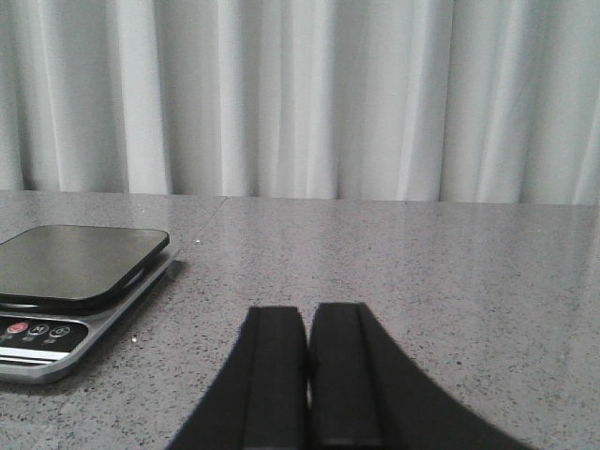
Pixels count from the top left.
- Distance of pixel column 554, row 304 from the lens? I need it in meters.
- Maybe 0.407 meters.
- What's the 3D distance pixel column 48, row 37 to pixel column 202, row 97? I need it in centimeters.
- About 22.9 centimeters, straight-line.
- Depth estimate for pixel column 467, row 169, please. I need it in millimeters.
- That's 711 millimeters.
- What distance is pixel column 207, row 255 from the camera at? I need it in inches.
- Roughly 19.5 inches.
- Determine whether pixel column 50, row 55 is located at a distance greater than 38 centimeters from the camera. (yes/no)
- Yes
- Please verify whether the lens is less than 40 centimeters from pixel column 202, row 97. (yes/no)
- No
